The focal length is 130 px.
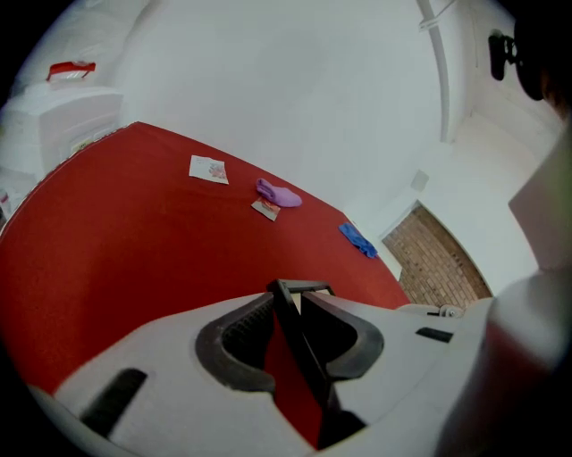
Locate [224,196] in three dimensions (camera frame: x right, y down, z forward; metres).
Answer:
(-0.120, -0.060, 0.246)

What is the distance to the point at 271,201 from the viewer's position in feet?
1.10

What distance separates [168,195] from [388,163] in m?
1.16

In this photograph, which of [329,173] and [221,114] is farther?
[329,173]

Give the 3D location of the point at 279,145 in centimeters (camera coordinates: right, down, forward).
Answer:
(-2.6, -31.9, 47.1)

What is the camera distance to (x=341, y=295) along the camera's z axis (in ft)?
0.81

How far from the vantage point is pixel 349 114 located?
452 mm

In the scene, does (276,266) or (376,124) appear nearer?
(276,266)

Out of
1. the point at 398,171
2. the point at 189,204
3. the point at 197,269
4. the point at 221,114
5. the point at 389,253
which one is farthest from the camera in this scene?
the point at 389,253

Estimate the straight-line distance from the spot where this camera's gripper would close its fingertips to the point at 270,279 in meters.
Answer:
0.08

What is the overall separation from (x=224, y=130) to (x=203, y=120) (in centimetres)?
7.7

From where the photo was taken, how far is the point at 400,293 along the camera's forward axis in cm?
53.3

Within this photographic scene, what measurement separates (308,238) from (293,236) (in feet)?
0.17

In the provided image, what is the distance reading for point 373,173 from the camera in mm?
785

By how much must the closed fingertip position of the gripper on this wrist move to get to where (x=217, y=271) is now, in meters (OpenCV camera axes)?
(-0.086, -0.003, 0.031)

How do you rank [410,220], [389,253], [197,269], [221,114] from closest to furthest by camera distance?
[197,269]
[221,114]
[389,253]
[410,220]

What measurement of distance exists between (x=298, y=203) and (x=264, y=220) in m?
0.18

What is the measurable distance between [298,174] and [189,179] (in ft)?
1.58

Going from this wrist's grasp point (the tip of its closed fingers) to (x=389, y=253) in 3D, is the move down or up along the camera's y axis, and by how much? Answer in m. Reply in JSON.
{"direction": "down", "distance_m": 0.205}

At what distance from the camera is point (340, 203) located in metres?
0.88

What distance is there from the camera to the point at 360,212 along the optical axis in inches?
42.70

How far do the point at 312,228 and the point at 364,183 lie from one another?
700 millimetres

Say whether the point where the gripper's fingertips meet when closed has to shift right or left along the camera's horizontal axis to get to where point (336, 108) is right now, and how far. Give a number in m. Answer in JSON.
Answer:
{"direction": "right", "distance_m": 0.195}

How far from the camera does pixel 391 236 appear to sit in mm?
1468

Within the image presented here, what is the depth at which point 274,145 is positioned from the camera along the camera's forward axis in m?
0.47

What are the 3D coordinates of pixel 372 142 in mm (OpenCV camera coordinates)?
(475, -473, 598)

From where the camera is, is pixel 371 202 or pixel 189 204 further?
pixel 371 202
